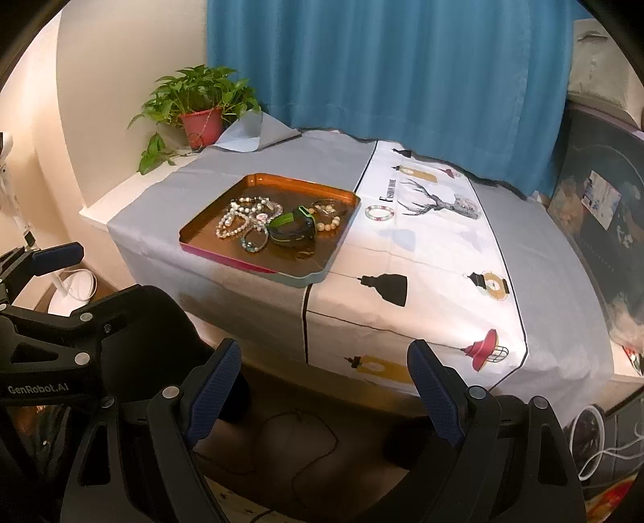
The z-distance from the camera to point x=216, y=158 is 62.9 centimeters.
Seen from the camera, point x=238, y=66 lies at a depth of 61.8 centimeters.
Comparing point x=454, y=222 with point x=205, y=252, the nearer to the camera is point x=205, y=252.
The vector from point x=453, y=217 to point x=373, y=348 has a length of 33.4 centimeters.
The camera's distance to point x=304, y=86 comes out to 64.4 centimeters.
By my estimate, point x=373, y=348 is 32.1 centimeters from the camera.
